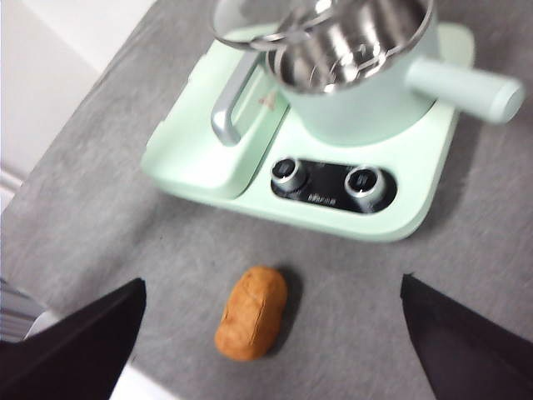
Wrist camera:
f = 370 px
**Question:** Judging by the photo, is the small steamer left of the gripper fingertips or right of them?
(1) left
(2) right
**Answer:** 2

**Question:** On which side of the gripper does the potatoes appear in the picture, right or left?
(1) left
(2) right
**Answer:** 1

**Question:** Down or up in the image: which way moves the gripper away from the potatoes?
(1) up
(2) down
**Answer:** 1

